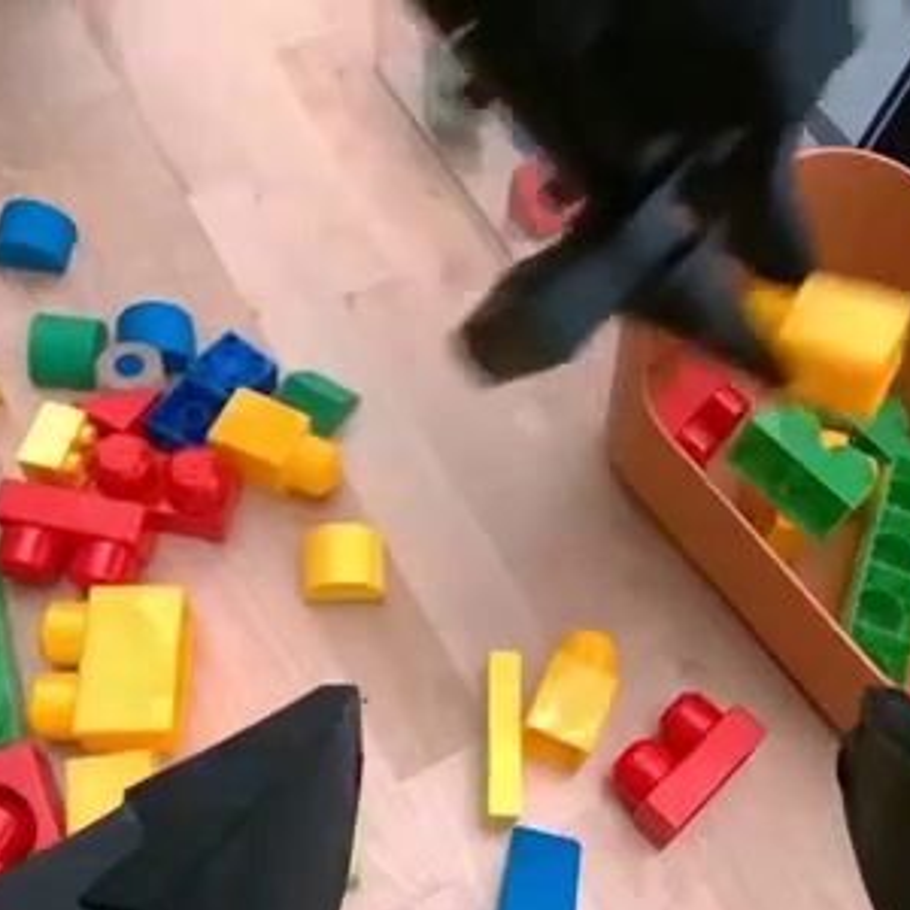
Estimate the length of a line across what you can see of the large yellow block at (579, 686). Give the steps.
Real size ≈ 6.0 cm
Edge pixels: (547, 761), (602, 636)
Apparent size = √((602 - 547)² + (761 - 636)²) = 137 px
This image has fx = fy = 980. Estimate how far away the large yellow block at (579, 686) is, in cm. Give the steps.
Distance = focal length · real size / apparent size = 980 · 6.0 / 137 = 42.9 cm
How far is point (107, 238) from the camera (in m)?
0.526
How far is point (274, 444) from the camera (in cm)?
45.2
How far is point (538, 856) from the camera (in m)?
0.400
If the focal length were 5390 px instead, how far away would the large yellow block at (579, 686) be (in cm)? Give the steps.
Distance = focal length · real size / apparent size = 5390 · 6.0 / 137 = 236.1 cm
